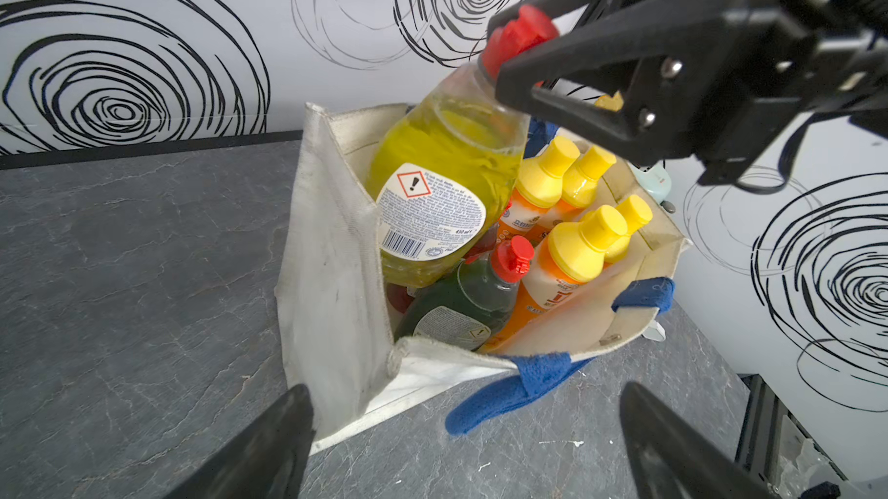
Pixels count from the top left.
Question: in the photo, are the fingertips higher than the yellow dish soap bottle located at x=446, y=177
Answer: no

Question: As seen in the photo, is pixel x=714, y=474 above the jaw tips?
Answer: no

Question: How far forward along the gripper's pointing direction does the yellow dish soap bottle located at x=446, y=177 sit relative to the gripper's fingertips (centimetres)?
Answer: 10.2 cm

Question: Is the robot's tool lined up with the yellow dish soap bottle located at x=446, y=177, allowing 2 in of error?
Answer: yes

